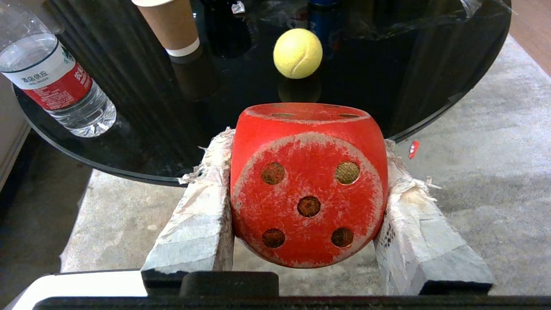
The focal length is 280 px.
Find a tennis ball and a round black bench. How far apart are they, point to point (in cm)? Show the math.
Tennis ball: at (297, 53), depth ≈ 34.6 cm
Round black bench: at (129, 170), depth ≈ 34.0 cm
Gap in the image plane ≈ 25.4 cm
Depth gap = 34.6 − 34.0 = 0.6 cm
Distance = √(gap in the image plane² + depth gap²) = √(25.4² + 0.6²) = 25.4 cm
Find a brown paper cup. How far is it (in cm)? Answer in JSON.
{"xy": [171, 26], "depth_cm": 41.0}
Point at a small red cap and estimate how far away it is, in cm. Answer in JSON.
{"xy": [413, 149], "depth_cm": 79.1}
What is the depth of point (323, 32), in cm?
45.0
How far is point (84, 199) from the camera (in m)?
0.834
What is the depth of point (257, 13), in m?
0.501
